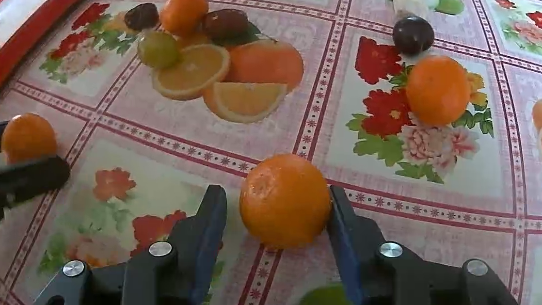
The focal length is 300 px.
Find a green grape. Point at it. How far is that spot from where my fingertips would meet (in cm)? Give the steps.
Where the fingertips would meet: pixel (273, 198), depth ≈ 12.9 cm
Green grape: pixel (158, 50), depth ≈ 16.7 cm
Forward = object depth - fingertip depth = 16.7 - 12.9 = 3.8 cm
Right of the fingertips ≈ -6.8 cm
Down from the fingertips ≈ -7.6 cm
Total distance = sqrt(forward^2 + right^2 + down^2) = sqrt(3.8^2 + (-6.8)^2 + (-7.6)^2) = 10.9 cm
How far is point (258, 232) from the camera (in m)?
0.103
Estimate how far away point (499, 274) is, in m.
0.094
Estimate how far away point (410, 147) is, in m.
0.139
